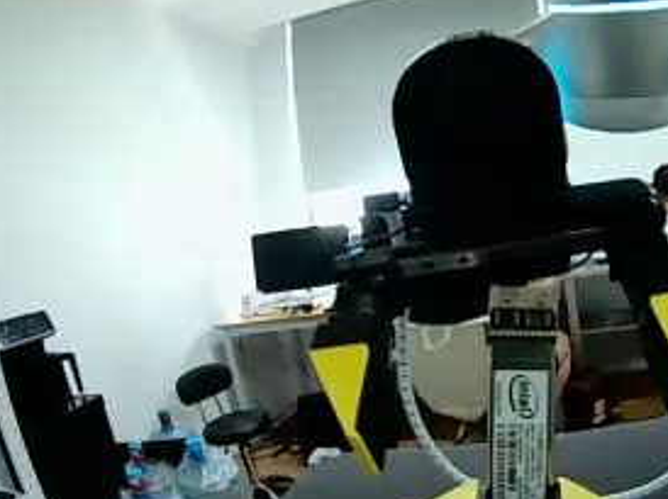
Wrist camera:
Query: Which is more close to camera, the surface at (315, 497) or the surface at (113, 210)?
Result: The surface at (315, 497)
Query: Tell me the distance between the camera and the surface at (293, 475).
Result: 8 ft
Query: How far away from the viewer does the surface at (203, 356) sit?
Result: 9 ft
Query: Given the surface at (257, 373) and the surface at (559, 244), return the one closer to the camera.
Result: The surface at (559, 244)
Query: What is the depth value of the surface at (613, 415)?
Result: 7 ft
